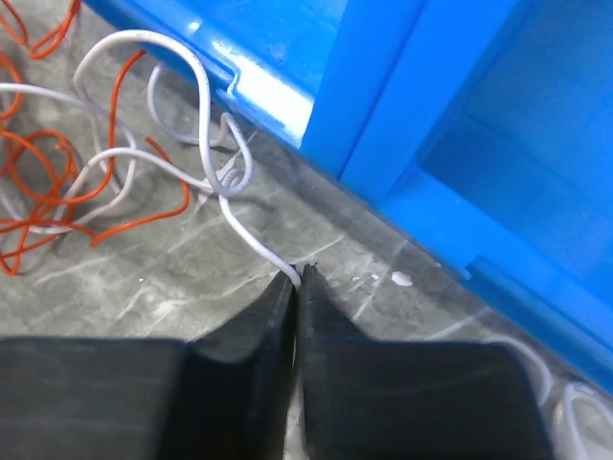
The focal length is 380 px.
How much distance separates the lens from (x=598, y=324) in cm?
8.9

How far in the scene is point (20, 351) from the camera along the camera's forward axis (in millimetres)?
33

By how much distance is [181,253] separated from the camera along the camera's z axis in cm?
15.9

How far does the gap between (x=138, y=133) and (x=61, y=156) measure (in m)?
0.04

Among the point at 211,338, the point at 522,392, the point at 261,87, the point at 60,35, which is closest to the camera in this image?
the point at 522,392

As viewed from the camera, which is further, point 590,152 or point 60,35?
point 60,35

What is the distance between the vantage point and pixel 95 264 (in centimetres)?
16.4

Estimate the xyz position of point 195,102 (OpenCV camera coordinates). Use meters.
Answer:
(-0.051, -0.054, 0.161)

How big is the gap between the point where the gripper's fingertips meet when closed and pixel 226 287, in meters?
0.03

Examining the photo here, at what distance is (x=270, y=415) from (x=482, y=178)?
0.12 meters

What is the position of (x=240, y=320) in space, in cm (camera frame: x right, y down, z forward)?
(-1.8, 2.2, 9.0)

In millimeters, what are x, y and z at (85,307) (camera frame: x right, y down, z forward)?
(-101, 35, 164)

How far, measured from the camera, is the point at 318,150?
0.09 meters

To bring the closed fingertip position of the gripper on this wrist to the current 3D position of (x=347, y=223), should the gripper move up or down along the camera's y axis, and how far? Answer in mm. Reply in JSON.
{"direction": "up", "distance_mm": 20}

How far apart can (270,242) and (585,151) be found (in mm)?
125

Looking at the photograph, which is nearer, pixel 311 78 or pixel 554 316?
pixel 554 316

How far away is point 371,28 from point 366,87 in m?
0.01

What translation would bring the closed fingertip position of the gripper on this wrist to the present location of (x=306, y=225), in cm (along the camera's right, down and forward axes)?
(0.2, -1.9, 0.4)

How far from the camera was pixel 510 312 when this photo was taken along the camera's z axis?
0.377 ft

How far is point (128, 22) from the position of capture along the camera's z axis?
114 mm

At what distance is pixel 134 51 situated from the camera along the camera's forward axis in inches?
6.52

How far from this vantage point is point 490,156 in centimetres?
14.3

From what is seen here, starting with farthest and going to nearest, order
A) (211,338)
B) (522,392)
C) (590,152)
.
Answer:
(590,152) → (211,338) → (522,392)

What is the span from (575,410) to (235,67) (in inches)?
6.56

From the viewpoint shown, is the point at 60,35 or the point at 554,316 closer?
the point at 554,316

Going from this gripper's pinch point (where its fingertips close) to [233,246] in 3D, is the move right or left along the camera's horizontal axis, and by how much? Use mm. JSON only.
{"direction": "left", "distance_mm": 28}

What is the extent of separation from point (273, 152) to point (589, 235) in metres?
0.12
